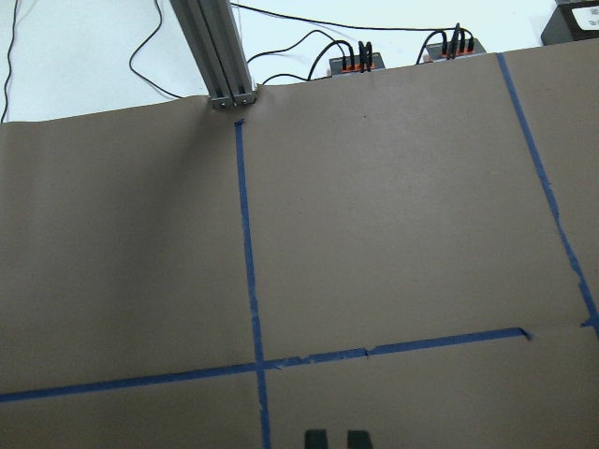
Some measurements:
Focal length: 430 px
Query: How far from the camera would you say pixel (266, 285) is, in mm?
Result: 545 mm
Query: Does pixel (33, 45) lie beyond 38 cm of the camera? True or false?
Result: true
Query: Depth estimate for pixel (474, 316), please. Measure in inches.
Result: 20.1 in
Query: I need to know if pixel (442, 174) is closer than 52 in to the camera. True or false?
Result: true
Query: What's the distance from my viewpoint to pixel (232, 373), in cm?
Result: 51.0 cm
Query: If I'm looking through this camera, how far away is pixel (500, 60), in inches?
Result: 25.2 in
